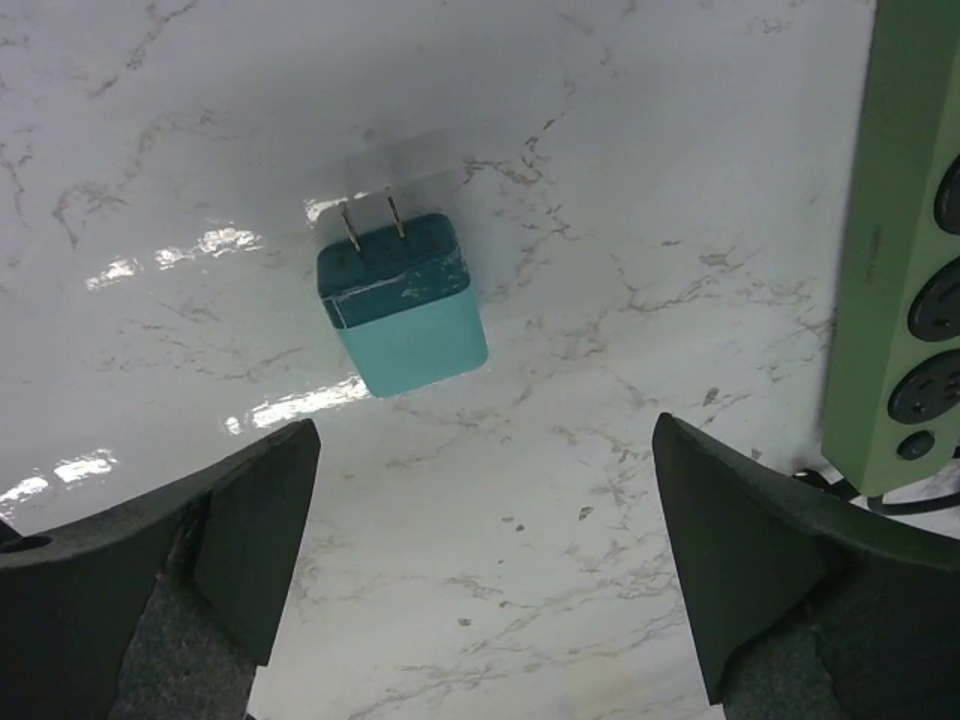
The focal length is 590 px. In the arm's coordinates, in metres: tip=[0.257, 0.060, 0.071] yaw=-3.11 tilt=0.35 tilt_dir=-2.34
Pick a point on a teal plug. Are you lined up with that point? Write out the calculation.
Teal plug: pixel (395, 285)
Where the gripper would land: (452, 353)
Offset right in the picture ~ -0.014 m
Offset up in the picture ~ 0.026 m
Picture right, in the arm's axes = (cos(yaw), sin(yaw)) = (cos(-3.11), sin(-3.11)) = (-1.000, -0.032)
Picture up, in the arm's axes = (-sin(yaw), cos(yaw)) = (0.032, -1.000)
Move = offset right * picture right + offset up * picture up = -0.014 * (-1.000, -0.032) + 0.026 * (0.032, -1.000) = (0.015, -0.026) m
New position = tip + move = (0.257, 0.060) + (0.015, -0.026) = (0.272, 0.034) m
Distance to move = sqrt(0.015**2 + (-0.026)**2) = 0.030 m
Lined up (within 0.02 m)? 0.030 >= 0.02, so no
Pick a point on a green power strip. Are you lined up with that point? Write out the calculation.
Green power strip: pixel (891, 416)
Where the gripper would land: (452, 353)
Offset right in the picture ~ 0.180 m
Offset up in the picture ~ -0.059 m
Picture right, in the arm's axes = (cos(yaw), sin(yaw)) = (cos(-3.11), sin(-3.11)) = (-1.000, -0.032)
Picture up, in the arm's axes = (-sin(yaw), cos(yaw)) = (0.032, -1.000)
Move = offset right * picture right + offset up * picture up = 0.180 * (-1.000, -0.032) + (-0.059) * (0.032, -1.000) = (-0.182, 0.053) m
New position = tip + move = (0.257, 0.060) + (-0.182, 0.053) = (0.075, 0.113) m
Distance to move = sqrt((-0.182)**2 + 0.053**2) = 0.190 m
Lined up (within 0.02 m)? 0.190 >= 0.02, so no
